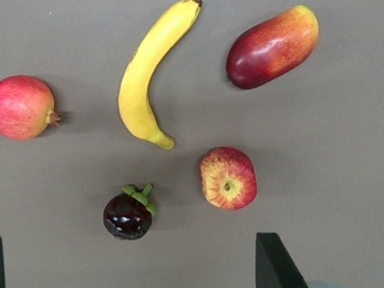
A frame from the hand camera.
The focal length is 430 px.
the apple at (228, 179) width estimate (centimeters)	6
